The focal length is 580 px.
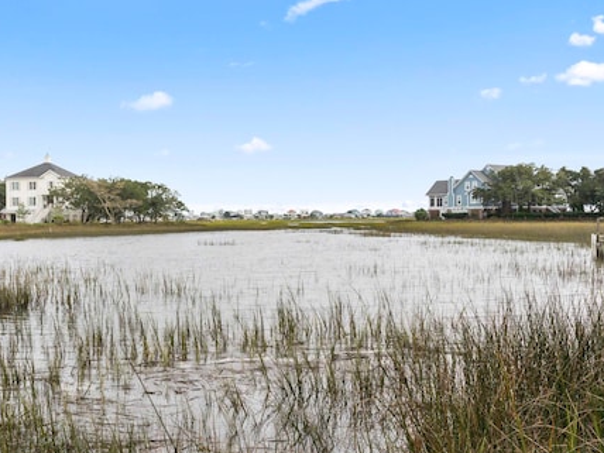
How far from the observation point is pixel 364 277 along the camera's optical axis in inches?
876

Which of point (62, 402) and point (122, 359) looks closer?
point (62, 402)

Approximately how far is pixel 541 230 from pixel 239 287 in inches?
1776

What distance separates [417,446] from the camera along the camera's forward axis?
16.4ft

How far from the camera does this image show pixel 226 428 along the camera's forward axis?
6.41m

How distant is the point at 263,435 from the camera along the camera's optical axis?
245 inches

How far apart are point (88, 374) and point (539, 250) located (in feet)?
104

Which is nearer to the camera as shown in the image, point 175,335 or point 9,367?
point 9,367

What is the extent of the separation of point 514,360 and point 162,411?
4081mm

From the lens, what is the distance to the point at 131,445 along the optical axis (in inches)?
189

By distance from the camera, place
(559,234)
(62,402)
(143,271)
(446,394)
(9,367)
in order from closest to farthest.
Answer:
(446,394) → (62,402) → (9,367) → (143,271) → (559,234)

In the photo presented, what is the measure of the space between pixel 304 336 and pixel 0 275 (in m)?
12.9

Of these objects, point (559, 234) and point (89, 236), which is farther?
point (89, 236)

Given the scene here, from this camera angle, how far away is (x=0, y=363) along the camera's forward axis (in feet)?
26.1

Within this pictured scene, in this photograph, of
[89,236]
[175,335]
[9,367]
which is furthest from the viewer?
[89,236]

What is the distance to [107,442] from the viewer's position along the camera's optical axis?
5.69 metres

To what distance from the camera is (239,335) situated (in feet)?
38.0

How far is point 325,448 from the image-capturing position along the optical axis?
5.92m

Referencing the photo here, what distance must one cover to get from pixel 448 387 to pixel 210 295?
39.5 feet

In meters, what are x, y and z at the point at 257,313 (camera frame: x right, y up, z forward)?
(-1.11, -2.16, 14.23)

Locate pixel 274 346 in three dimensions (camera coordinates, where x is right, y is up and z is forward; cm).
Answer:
(-51, -217, 1046)

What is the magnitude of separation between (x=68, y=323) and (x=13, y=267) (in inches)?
530

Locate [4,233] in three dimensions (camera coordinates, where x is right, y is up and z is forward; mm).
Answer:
(-31473, -764, 58850)
